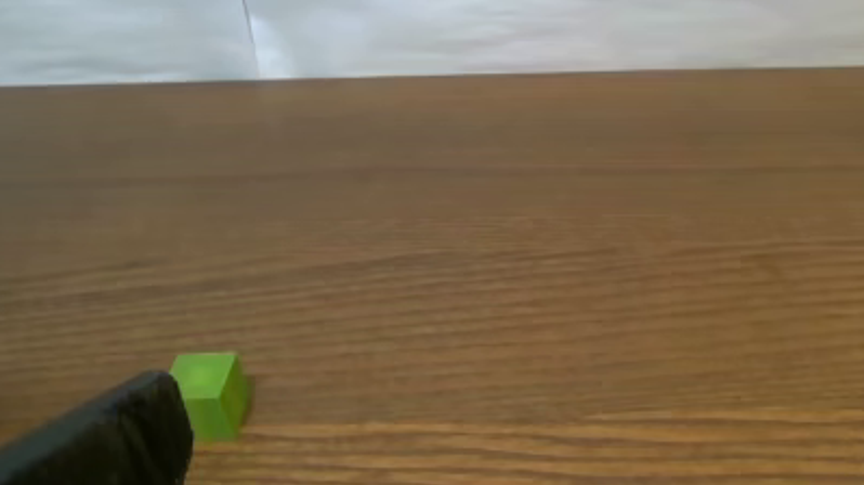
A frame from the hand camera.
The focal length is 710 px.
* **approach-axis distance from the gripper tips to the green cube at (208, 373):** 16 cm
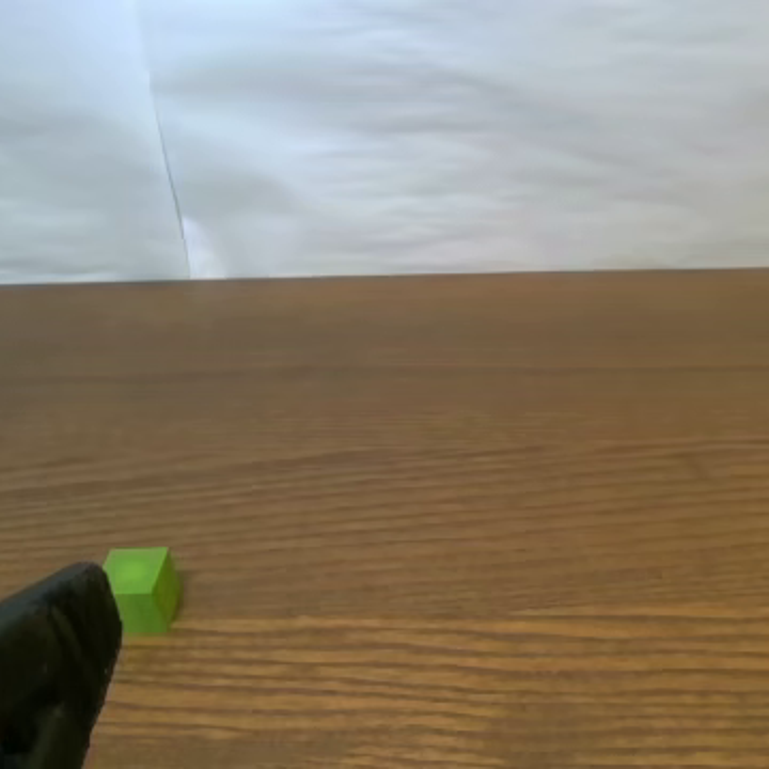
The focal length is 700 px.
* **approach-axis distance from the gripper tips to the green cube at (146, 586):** 15 cm
